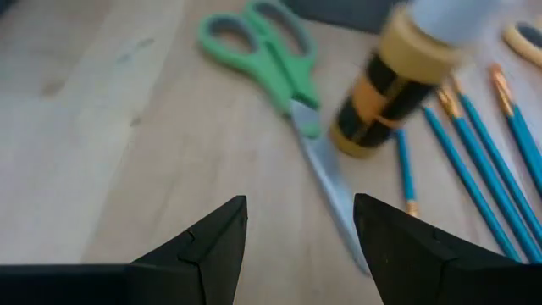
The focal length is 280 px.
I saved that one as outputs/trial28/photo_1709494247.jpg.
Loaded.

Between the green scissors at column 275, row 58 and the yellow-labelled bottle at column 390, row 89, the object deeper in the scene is the green scissors.
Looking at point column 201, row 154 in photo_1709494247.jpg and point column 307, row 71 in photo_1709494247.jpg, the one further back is point column 307, row 71 in photo_1709494247.jpg.
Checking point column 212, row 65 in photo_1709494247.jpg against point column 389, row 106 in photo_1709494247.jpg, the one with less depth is point column 389, row 106 in photo_1709494247.jpg.
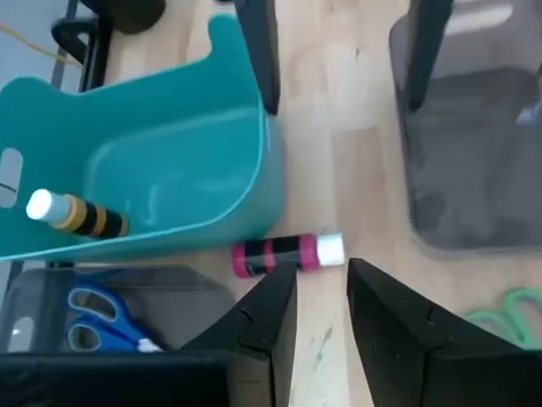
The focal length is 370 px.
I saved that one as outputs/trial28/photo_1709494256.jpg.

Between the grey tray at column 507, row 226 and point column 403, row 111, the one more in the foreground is the grey tray at column 507, row 226.
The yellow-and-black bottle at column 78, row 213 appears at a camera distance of 0.349 meters.
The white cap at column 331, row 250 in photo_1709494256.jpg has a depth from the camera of 0.314 meters.
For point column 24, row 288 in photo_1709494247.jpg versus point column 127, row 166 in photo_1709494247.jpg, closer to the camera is point column 24, row 288 in photo_1709494247.jpg.
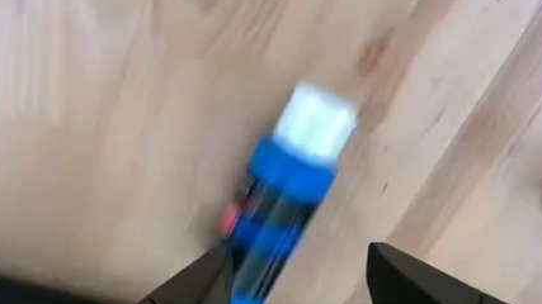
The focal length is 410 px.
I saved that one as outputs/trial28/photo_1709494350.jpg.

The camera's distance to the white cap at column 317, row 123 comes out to 0.173 meters.
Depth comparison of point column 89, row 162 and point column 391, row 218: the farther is point column 391, row 218.
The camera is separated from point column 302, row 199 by 0.175 meters.
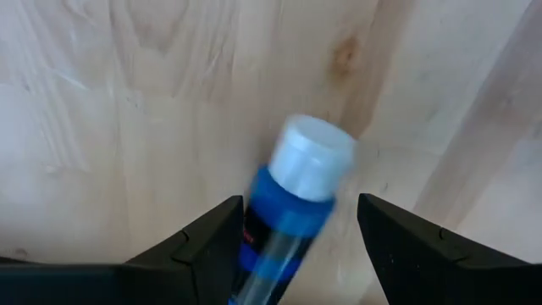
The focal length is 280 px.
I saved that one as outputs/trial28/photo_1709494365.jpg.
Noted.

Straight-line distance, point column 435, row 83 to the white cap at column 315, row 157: 0.062 meters.
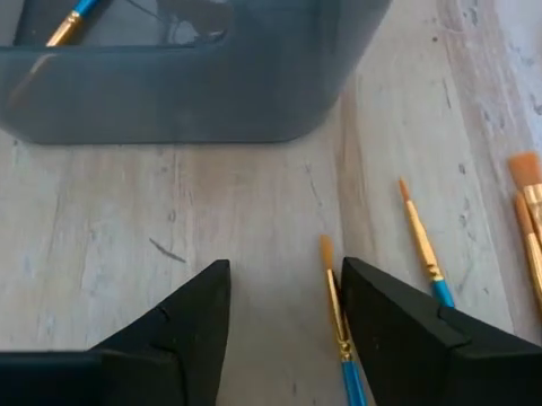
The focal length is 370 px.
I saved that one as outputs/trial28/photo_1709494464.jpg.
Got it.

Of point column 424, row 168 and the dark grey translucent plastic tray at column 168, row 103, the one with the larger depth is point column 424, row 168.
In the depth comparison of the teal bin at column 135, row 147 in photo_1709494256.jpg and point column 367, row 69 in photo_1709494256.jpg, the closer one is point column 367, row 69 in photo_1709494256.jpg.
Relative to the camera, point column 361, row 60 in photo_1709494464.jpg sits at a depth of 0.132 meters.
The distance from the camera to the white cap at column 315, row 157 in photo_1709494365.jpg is 0.097 meters.
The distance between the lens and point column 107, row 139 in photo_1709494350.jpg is 0.178 meters.
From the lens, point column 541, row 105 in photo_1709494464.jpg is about 0.129 meters away.
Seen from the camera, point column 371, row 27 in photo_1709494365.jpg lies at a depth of 0.104 meters.
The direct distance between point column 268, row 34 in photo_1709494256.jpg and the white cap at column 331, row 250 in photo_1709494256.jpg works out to 0.210 meters.
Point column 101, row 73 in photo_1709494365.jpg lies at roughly 0.124 meters from the camera.
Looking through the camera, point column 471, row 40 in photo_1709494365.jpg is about 0.103 meters away.
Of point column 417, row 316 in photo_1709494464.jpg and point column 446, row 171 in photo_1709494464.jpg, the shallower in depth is point column 417, row 316 in photo_1709494464.jpg.
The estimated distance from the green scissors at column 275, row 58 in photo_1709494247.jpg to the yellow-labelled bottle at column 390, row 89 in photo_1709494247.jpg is 0.089 meters.
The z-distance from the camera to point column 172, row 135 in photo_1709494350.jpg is 0.180 meters.
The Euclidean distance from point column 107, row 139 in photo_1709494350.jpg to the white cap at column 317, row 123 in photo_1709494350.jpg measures 0.091 meters.
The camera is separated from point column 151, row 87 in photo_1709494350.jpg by 0.171 meters.
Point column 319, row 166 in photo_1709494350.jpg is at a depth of 0.173 meters.
